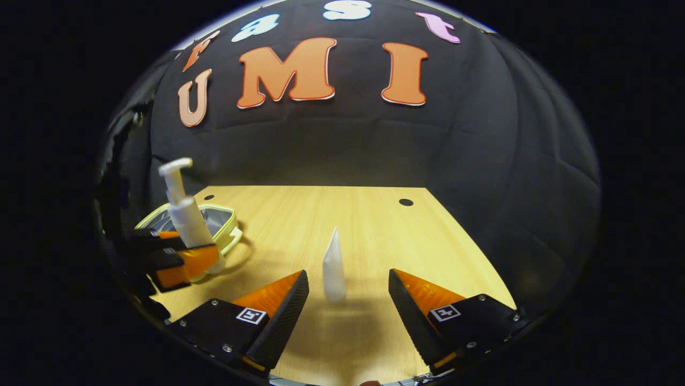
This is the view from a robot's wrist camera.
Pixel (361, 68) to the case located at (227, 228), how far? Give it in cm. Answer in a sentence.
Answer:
The vector from pixel (361, 68) to the case located at (227, 228) has a length of 68 cm.
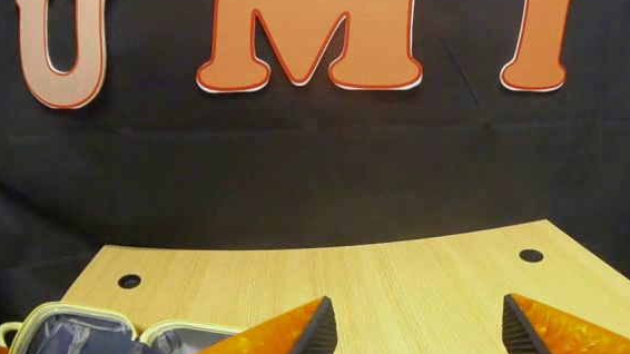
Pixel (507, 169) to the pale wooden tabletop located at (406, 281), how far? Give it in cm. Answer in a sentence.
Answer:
The vector from pixel (507, 169) to the pale wooden tabletop located at (406, 281) has a length of 34 cm.
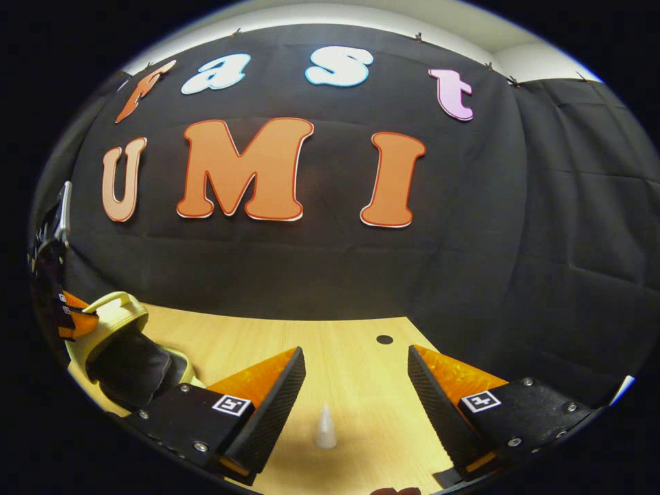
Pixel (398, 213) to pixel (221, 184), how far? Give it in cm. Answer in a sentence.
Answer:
The vector from pixel (398, 213) to pixel (221, 184) has a length of 51 cm.
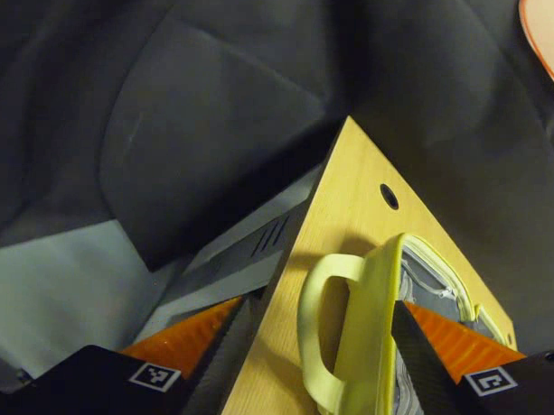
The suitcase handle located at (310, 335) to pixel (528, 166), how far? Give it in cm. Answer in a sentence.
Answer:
The vector from the suitcase handle located at (310, 335) to pixel (528, 166) has a length of 55 cm.
